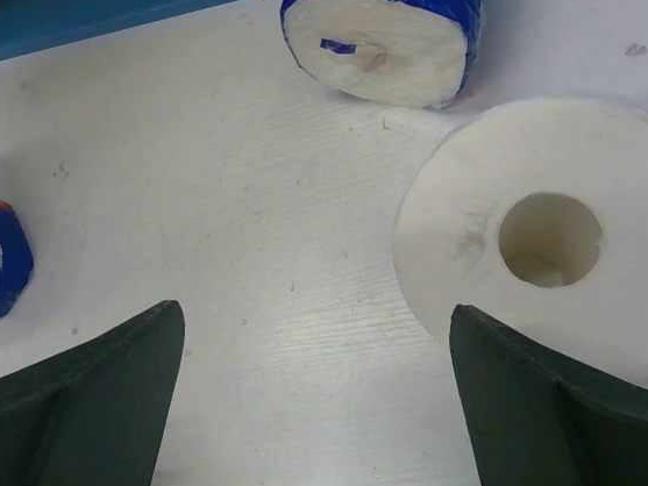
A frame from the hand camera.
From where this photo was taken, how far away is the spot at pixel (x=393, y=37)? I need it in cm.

The camera is separated from the spot at pixel (x=393, y=37) by 24.8 centimeters.

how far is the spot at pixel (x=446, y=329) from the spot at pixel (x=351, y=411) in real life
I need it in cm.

The real-world distance between the spot at pixel (x=351, y=411) and the spot at pixel (x=446, y=329) is approximately 12.6 centimeters.

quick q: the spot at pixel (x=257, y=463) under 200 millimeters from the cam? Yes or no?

no

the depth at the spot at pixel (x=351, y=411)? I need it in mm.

From where the picture was taken, the spot at pixel (x=351, y=411) is about 286 millimeters away.

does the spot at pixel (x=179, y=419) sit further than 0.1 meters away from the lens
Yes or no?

yes

